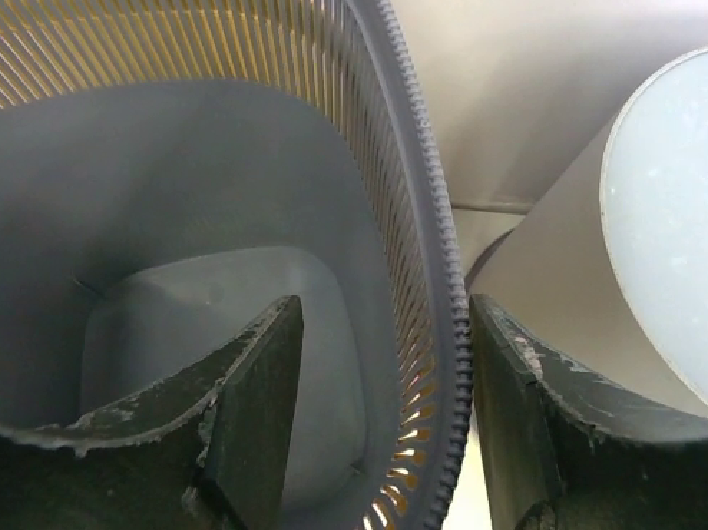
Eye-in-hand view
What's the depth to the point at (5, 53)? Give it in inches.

9.2 in

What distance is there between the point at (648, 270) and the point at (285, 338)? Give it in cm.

15.3 cm

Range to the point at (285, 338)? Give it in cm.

12.5 cm

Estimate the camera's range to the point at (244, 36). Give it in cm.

23.2 cm

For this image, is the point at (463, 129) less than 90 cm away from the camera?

yes

